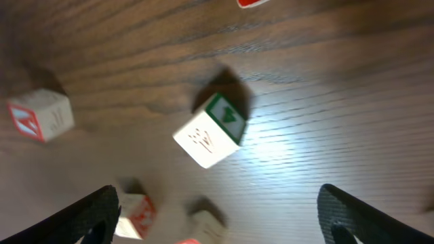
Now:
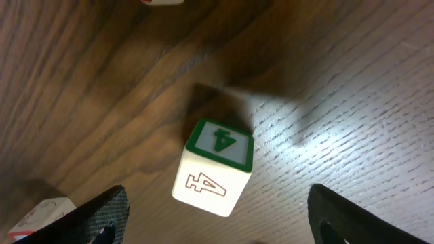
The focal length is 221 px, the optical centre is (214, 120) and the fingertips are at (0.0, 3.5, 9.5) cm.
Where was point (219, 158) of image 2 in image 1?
[223, 127]
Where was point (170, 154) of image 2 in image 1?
[178, 106]
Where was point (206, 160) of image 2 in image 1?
[214, 124]
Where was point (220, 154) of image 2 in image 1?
[224, 125]
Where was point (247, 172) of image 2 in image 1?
[237, 145]
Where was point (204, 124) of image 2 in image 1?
[219, 98]
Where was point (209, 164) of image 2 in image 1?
[215, 128]
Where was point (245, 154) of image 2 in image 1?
[239, 132]
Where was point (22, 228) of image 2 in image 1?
[21, 105]
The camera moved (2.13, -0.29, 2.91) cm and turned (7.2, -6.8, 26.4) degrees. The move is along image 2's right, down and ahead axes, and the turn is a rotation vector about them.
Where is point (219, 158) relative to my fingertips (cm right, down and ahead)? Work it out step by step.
Same point in image 1: (223, 127)
Lens distortion: small
With the camera's turn undone = (223, 127) rotated by (-7.2, 6.8, -26.4) degrees = (257, 143)
Shift in x = 257 - 219 = 38 px
Pixels from centre = 257 - 214 = 43 px
Depth = (focal length * move right - pixels from centre * move ahead) / shift = (221 * 2.13 - 43 * 2.91) / 38 = (470.73 - 125.13) / 38 = 345.6 / 38 = 9.1 cm
Right of the camera = (x - centre x) * depth / focal length = (219 - 214) * 9.1 / 221 = 0.2 cm
Down from the camera = (y - centre y) * depth / focal length = (158 - 120) * 9.1 / 221 = 1.6 cm
Offset = (right, down, depth) - fingertips = (0.2, 1.6, 9.1) - (0.0, 3.5, 9.5) = (0.2, -1.9, -0.4) cm
Would closing now pinch that exact spot? no
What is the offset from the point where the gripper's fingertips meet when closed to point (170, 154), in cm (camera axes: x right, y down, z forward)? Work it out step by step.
Same point in image 1: (178, 106)
Lens distortion: small
With the camera's turn undone = (178, 106) rotated by (-7.2, 6.8, -26.4) degrees = (207, 144)
Shift in x = 207 - 170 = 37 px
Pixels from centre = 207 - 214 = -7 px
Depth = (focal length * move right - pixels from centre * move ahead) / shift = (221 * 2.13 - (-7) * 2.91) / 37 = (470.73 - (-20.37)) / 37 = 491.1 / 37 = 13.3 cm
Right of the camera = (x - centre x) * depth / focal length = (170 - 214) * 13.3 / 221 = -2.6 cm
Down from the camera = (y - centre y) * depth / focal length = (154 - 120) * 13.3 / 221 = 2.0 cm
Offset = (right, down, depth) - fingertips = (-2.6, 2.0, 13.3) - (0.0, 3.5, 9.5) = (-2.6, -1.5, 3.8) cm
Would closing now pinch that exact spot? no
